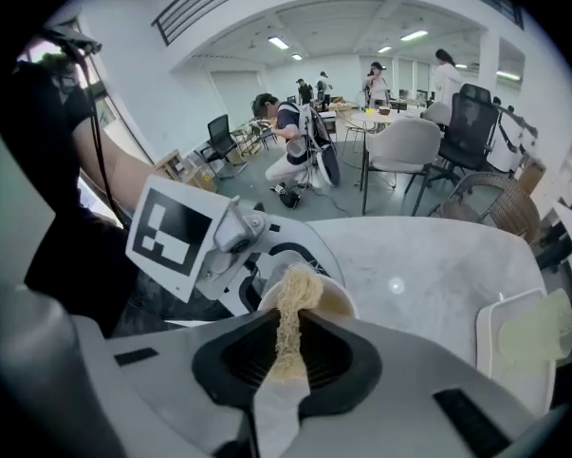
[request] Looking at this photo, is the point at (244, 295) or the point at (177, 168) farther from where the picture was taken?
[A] the point at (177, 168) [B] the point at (244, 295)
[reply] [A] the point at (177, 168)
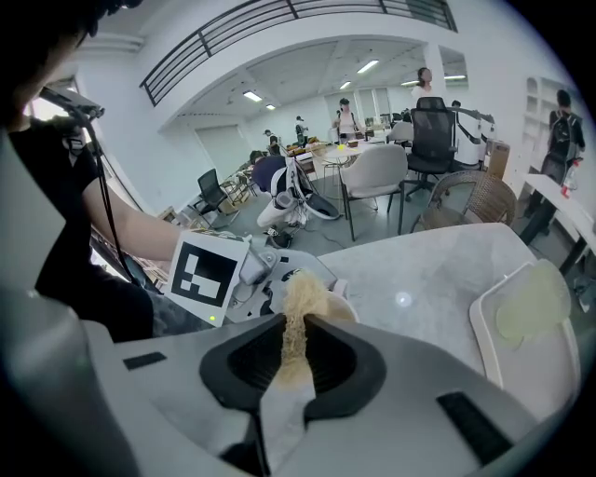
[request] Looking at this photo, is the point at (386, 200) or the point at (293, 286) farther from where the picture was taken?
[A] the point at (386, 200) [B] the point at (293, 286)
[reply] [A] the point at (386, 200)
